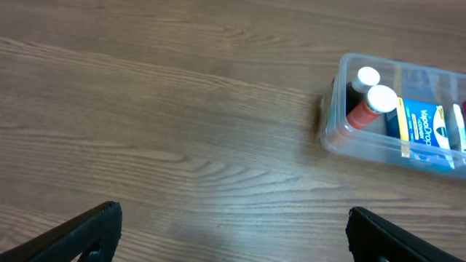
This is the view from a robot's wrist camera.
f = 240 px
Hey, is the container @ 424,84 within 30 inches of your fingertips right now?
Yep.

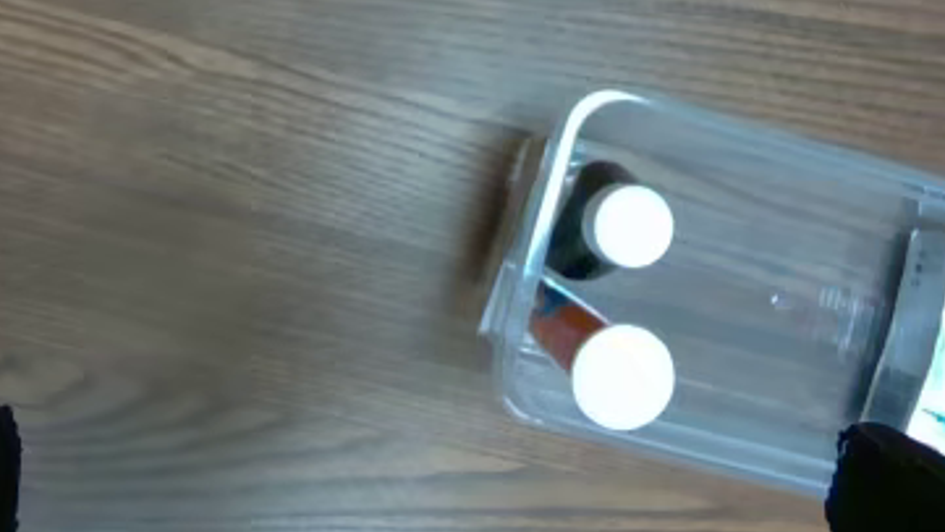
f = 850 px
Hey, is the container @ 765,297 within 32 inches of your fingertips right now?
Yep.

